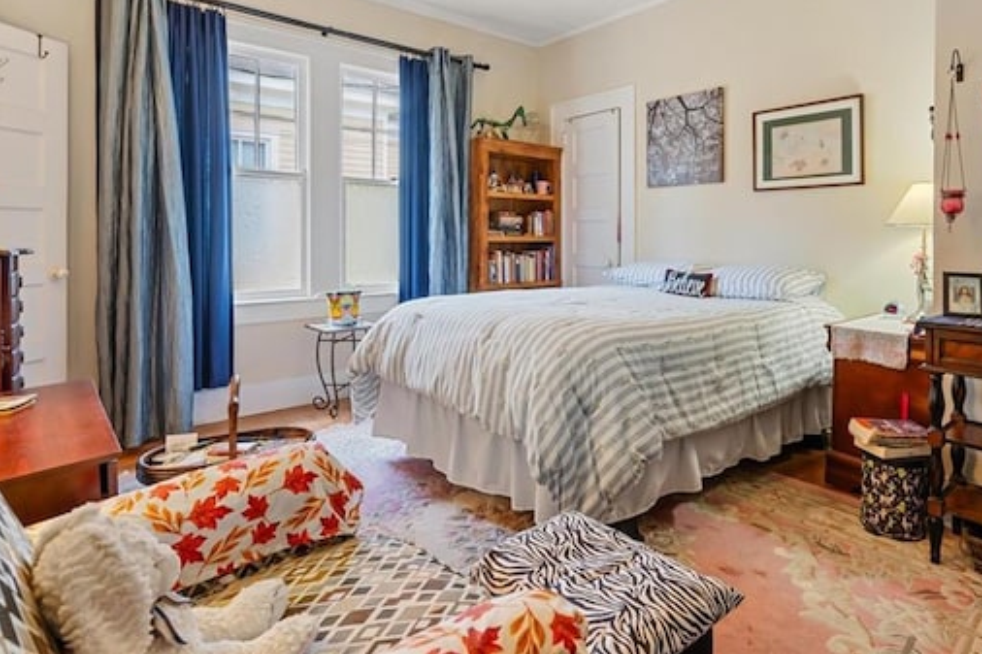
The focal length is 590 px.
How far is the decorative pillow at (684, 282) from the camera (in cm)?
362.3
